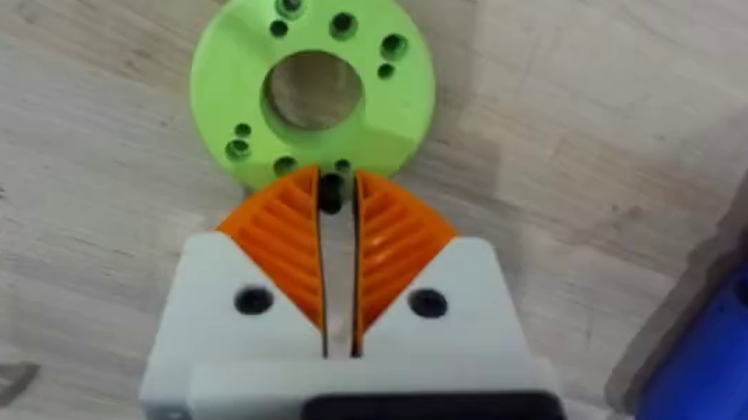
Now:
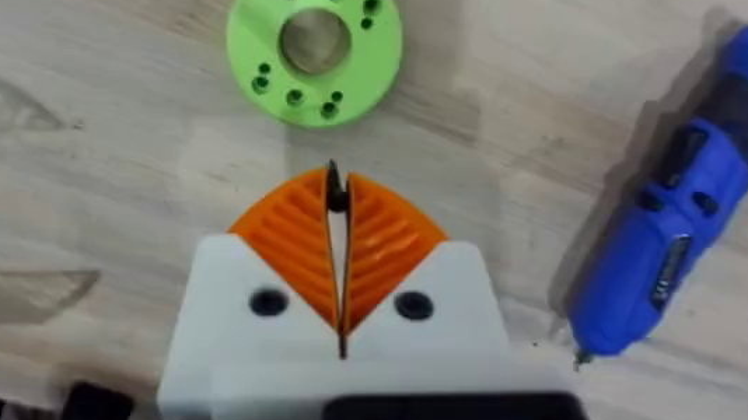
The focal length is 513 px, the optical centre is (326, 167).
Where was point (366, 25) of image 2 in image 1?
[384, 74]
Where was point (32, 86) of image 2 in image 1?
out of view
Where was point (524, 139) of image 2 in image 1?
[588, 210]
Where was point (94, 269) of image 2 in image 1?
[32, 363]
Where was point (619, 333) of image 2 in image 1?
out of view
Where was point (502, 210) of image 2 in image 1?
[552, 295]
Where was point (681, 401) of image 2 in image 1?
out of view
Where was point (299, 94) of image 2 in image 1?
[290, 162]
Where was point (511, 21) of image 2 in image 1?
[582, 62]
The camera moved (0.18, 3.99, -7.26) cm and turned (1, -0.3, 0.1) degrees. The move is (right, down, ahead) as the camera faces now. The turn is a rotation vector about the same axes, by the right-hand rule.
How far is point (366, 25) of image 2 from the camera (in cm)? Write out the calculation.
Same point in image 1: (384, 74)
Lens distortion: small
Corrected for the turn = (384, 74) rotated by (-1, 0.3, -0.1) degrees = (386, 83)
Disparity in y = 83 - 25 = 58 px
Pixels from centre = 83 - 167 = -84 px
Depth = (focal length · move down - pixels from centre · move ahead) / disparity = (513 · 3.99 - (-84) · (-7.26)) / 58 = (2046.87 - 609.84) / 58 = 1437.03 / 58 = 24.8 cm
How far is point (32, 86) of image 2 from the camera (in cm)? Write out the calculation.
Same point in image 1: out of view, so can't triangulate
Depth by eye ≈ 28.4 cm
